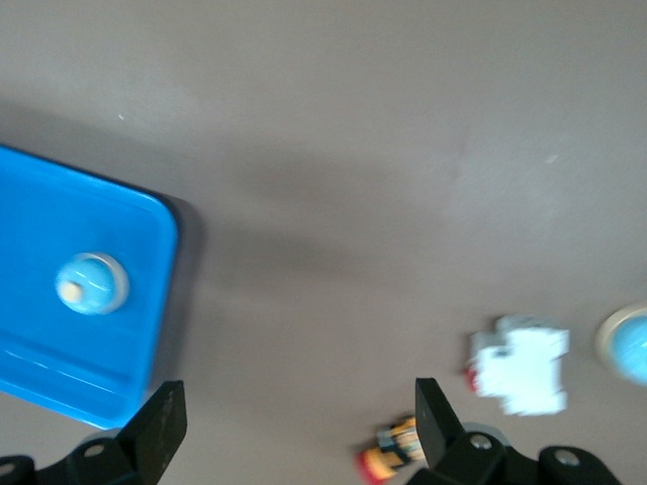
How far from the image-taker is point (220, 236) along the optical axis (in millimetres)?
392

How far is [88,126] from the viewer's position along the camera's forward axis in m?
0.395

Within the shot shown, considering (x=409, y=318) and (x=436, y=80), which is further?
(x=409, y=318)

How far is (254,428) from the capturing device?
0.424 metres

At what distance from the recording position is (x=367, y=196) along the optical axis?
0.363 metres

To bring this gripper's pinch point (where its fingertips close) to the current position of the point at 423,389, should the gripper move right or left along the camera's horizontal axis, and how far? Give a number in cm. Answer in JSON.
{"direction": "right", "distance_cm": 4.5}

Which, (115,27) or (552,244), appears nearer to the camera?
(552,244)

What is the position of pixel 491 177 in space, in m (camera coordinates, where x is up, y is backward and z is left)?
(0.059, -0.343, -0.146)

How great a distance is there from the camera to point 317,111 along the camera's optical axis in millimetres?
357

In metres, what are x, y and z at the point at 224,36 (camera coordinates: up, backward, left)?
(0.192, -0.360, 0.093)

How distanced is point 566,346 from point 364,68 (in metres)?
0.312

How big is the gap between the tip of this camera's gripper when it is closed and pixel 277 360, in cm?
25.2

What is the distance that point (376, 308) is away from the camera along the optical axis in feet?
1.244

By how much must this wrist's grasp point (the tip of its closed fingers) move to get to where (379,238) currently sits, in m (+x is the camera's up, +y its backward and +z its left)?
(0.065, -0.204, -0.061)

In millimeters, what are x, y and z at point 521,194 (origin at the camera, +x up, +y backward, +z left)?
(44, -341, -171)

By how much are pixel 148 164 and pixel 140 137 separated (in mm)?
27

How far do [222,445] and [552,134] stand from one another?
0.454m

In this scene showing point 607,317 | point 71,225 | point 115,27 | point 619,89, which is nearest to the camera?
point 619,89

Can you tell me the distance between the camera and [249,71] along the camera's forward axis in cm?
36.1

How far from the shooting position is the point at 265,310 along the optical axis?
0.398m

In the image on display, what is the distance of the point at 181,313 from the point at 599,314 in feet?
1.328

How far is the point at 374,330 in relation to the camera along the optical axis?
0.383 m

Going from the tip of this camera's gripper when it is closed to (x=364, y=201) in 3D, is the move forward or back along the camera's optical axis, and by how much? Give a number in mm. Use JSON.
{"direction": "forward", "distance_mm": 200}

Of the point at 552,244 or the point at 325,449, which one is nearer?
the point at 552,244

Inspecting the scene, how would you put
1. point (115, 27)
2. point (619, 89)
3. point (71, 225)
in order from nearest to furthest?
1. point (619, 89)
2. point (115, 27)
3. point (71, 225)

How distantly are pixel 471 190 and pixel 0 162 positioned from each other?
482mm

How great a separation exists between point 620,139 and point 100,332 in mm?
540
